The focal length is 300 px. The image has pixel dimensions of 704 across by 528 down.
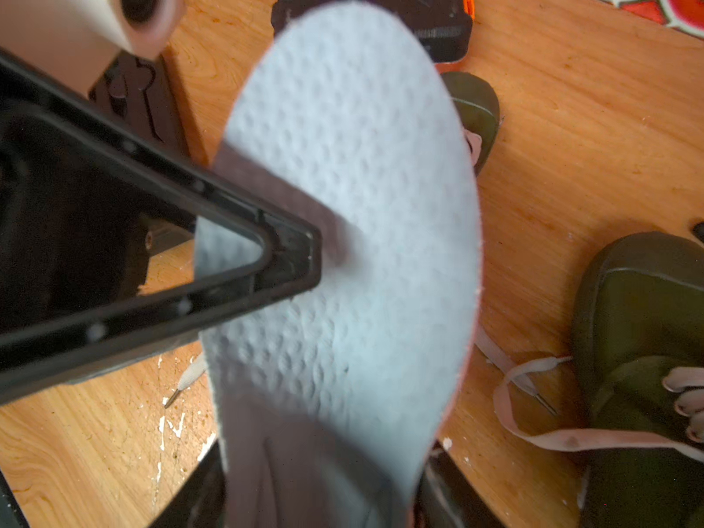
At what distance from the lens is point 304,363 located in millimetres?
79

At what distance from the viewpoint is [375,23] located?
61mm

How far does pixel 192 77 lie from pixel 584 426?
49.1 centimetres

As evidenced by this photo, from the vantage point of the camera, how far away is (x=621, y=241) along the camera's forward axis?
0.23 meters

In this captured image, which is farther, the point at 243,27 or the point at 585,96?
the point at 243,27

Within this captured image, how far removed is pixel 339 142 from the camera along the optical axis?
66 millimetres

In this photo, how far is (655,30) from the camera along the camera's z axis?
1.108ft

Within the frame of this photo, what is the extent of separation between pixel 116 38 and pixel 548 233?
30.7 centimetres

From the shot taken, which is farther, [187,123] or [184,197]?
[187,123]

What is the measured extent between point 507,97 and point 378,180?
327 mm

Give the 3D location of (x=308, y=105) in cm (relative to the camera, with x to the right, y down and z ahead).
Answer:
(-1.0, -3.3, 6.5)

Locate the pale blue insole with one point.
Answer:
(347, 229)

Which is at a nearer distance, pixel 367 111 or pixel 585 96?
pixel 367 111

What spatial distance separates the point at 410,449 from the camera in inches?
2.93

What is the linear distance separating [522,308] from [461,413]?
0.09 m

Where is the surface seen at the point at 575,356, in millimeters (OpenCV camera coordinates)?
(159, 61, 229)

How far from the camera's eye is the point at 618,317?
0.679 ft

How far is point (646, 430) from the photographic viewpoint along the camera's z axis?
0.17 m
